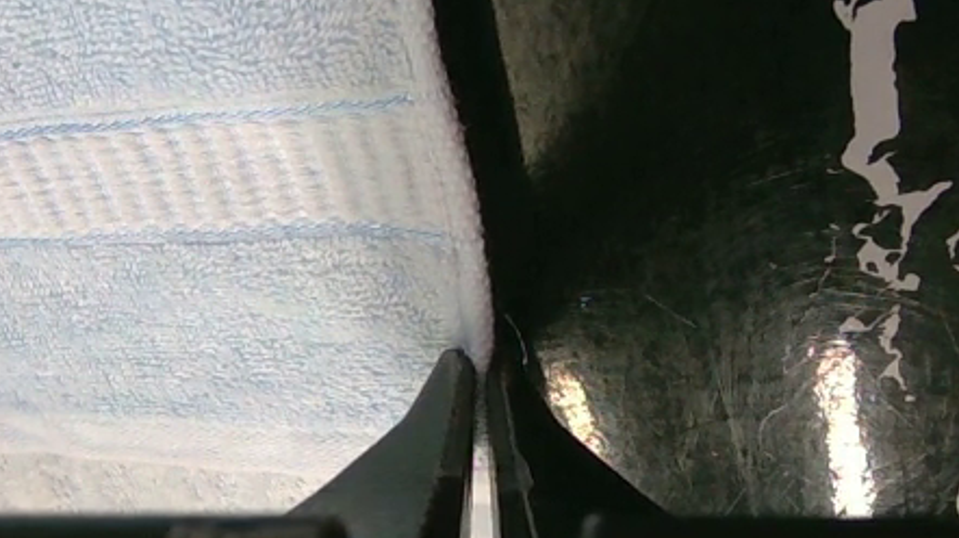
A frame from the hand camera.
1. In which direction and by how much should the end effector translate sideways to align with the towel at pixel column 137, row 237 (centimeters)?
Left by 6.5 cm
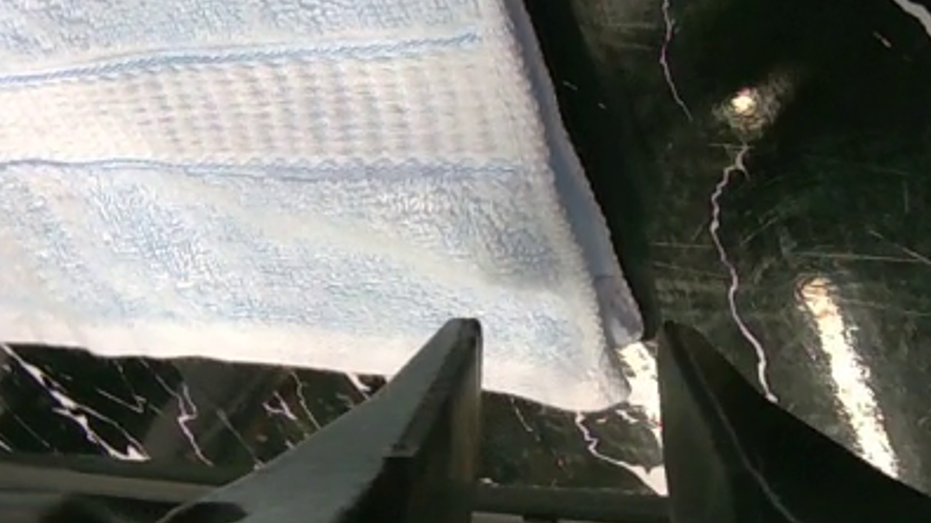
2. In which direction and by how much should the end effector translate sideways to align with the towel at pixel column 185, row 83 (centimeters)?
Left by 7.4 cm
